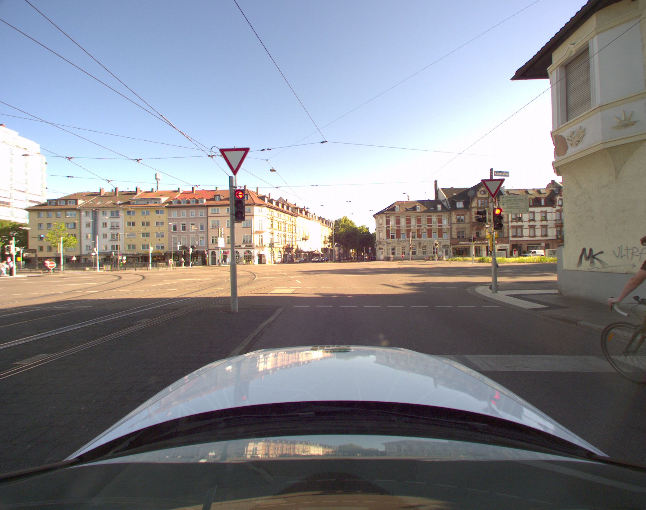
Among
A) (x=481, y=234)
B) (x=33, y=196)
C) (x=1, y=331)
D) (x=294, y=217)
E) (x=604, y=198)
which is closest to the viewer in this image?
(x=1, y=331)

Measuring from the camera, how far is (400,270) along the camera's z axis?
20.5 metres

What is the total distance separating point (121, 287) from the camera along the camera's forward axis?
12.4m

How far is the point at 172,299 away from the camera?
26.9 feet

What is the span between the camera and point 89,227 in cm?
5869

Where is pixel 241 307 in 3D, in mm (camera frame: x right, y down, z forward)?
(-2422, 1502, 6775)

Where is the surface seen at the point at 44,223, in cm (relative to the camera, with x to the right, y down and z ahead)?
(-6891, -739, 5897)

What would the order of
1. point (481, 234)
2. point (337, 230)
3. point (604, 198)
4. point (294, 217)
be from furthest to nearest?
point (294, 217), point (337, 230), point (481, 234), point (604, 198)

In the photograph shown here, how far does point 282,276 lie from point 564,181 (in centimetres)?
1435

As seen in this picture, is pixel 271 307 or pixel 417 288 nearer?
pixel 271 307

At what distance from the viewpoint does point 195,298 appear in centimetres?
827

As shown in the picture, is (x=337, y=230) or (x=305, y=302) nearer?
(x=305, y=302)

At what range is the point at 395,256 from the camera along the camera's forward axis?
2254 inches

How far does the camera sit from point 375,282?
1250 cm

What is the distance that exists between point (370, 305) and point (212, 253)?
195 feet

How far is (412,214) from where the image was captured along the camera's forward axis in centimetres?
5747

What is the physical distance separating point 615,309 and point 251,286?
36.0ft

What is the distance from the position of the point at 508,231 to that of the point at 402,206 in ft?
82.3

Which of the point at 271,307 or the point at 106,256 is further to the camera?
the point at 106,256

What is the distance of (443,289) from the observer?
10.0 meters

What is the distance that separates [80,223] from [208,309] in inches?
3049

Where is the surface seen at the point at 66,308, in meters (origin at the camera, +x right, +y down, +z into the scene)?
(-7.72, 1.60, 7.13)

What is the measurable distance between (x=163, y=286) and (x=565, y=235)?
16579 millimetres
